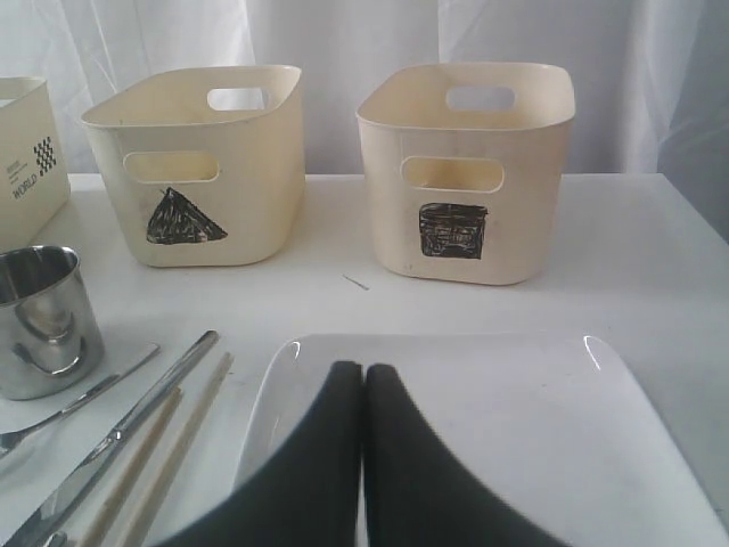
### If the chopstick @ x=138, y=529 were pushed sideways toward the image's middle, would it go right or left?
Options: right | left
right

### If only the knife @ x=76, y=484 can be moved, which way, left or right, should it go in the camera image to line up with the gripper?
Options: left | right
right

